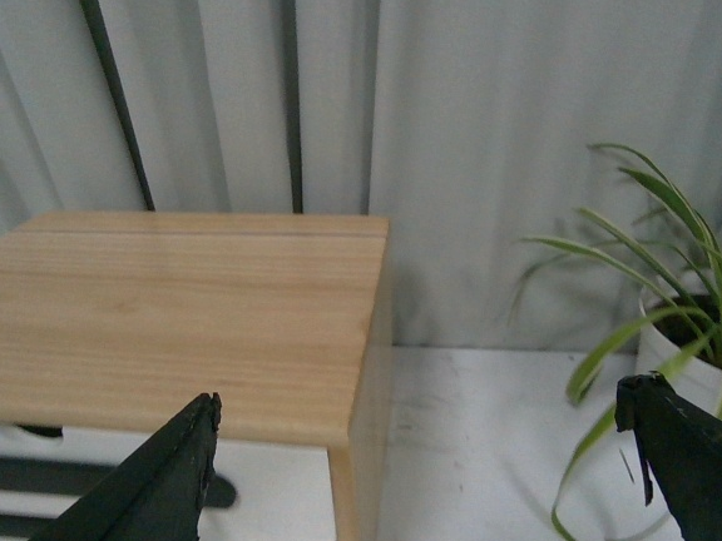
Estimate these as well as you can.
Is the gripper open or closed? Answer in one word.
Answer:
Open
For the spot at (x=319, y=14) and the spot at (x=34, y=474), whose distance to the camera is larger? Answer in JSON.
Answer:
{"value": "spot at (x=319, y=14)"}
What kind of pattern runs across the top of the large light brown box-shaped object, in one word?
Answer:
Woodgrain
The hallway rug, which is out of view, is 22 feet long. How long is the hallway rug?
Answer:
The hallway rug is 22 feet long.
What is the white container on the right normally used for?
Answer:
It is used for holding soil and growing a plant.
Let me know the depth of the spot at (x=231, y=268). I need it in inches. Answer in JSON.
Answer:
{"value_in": 15.3}
